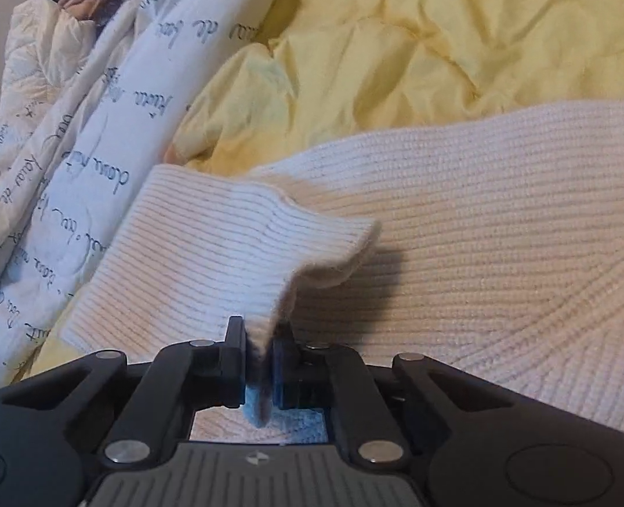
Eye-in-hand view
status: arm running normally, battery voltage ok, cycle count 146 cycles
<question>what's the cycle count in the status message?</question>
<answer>146 cycles</answer>
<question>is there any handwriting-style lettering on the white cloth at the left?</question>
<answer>yes, there is</answer>
<question>Estimate depth: the white sweater seen at column 522, row 243. I need it in mm.</question>
<answer>It's roughly 142mm from the lens.</answer>
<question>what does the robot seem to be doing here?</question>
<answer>folding or moving a garment</answer>
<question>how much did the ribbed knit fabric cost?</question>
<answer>i can't tell its price from a photo.</answer>
